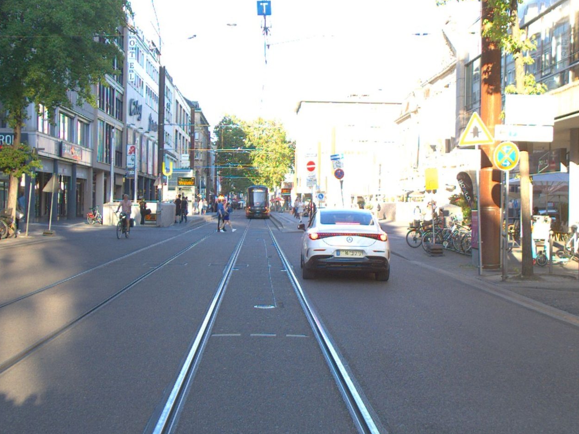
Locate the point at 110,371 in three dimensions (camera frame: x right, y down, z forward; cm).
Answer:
(-165, 136, 686)

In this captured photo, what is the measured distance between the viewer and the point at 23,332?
8.94 meters

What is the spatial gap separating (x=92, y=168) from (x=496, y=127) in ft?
157

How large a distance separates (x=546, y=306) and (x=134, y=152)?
6378cm

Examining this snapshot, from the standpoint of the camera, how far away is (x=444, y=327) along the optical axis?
381 inches

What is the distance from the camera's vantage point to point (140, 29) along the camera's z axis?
699 inches

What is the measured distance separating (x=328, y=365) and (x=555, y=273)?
11.7 m

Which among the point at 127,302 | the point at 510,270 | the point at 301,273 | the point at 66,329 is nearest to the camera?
the point at 66,329

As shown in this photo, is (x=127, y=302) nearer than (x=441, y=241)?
Yes

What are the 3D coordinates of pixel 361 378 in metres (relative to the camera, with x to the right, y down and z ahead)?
(0.65, 1.39, 6.77)

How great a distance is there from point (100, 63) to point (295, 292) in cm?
1576

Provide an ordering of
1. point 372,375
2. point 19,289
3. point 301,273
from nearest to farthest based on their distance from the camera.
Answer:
point 372,375 < point 19,289 < point 301,273

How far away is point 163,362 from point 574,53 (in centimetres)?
1799

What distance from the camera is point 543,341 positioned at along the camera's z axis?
349 inches

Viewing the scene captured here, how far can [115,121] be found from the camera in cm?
6760

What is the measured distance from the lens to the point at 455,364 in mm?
7370

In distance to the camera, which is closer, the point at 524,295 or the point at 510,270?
the point at 524,295

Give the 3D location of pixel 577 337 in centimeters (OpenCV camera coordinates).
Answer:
(359, 143, 936)

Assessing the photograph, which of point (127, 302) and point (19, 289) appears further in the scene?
point (19, 289)

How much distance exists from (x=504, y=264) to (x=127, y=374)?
14292 mm

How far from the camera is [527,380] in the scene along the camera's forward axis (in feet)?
22.5

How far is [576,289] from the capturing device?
47.1ft

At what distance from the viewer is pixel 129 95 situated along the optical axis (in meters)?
75.7
